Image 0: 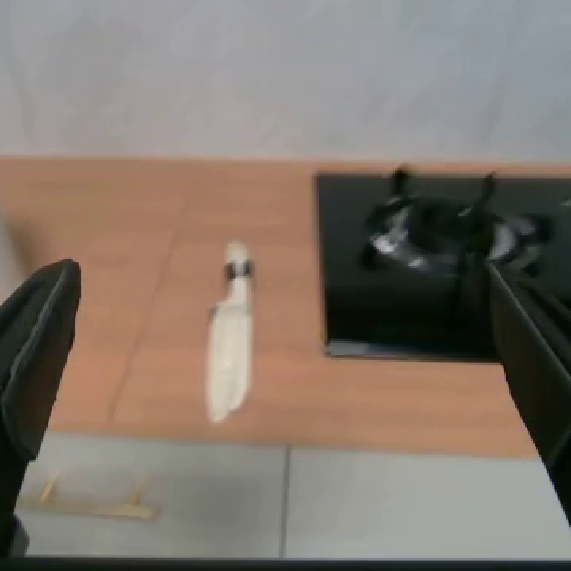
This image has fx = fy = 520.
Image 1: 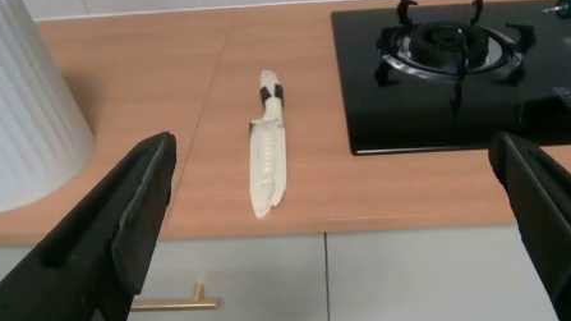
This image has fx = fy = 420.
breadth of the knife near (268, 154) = 3.9 cm
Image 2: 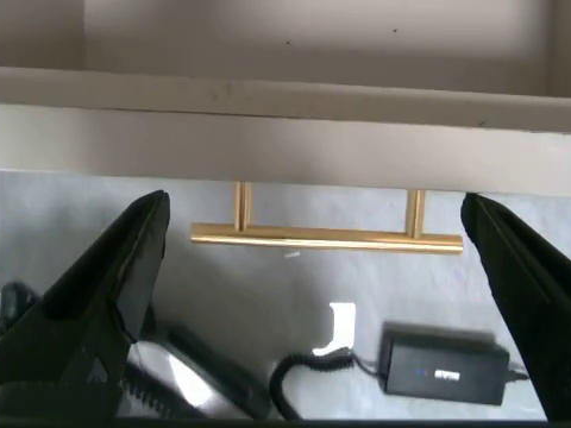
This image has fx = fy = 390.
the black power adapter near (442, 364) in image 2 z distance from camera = 67.4 cm
